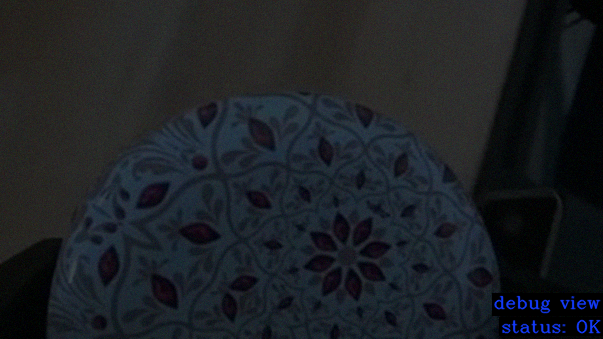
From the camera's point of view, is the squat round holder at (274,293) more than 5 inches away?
No.
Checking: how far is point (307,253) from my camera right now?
3.3 inches.
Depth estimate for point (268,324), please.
3.2 inches.
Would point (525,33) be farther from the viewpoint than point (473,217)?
Yes.
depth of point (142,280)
3.0 inches.
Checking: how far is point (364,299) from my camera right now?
3.3 inches.
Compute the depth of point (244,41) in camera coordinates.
10.2 inches.
